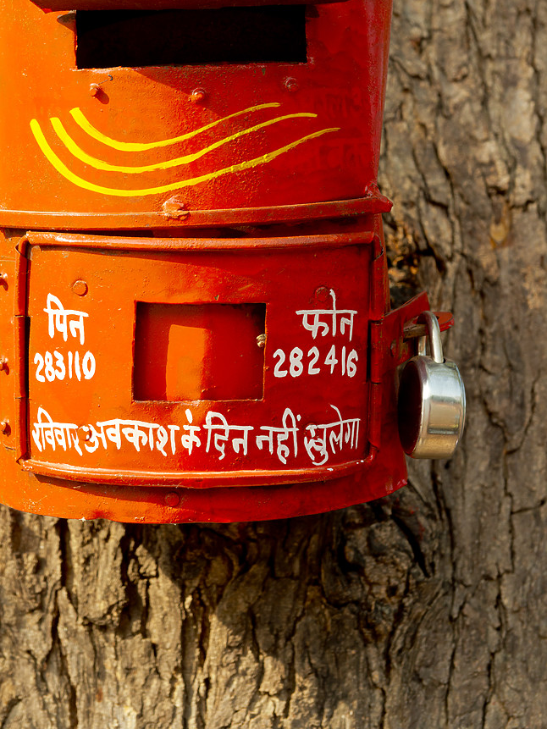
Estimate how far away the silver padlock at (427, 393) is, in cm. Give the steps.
Edge pixels: (432, 311), (431, 458)
Real span ≈ 7.1 cm
Span in pixels = √((432 − 431)² + (458 − 311)²) = 147 px
Focal length ≈ 3780 px
Distance from the camera = focal length × real span ÷ span in pixels = 3780 × 7.1 ÷ 147 = 182.6 cm
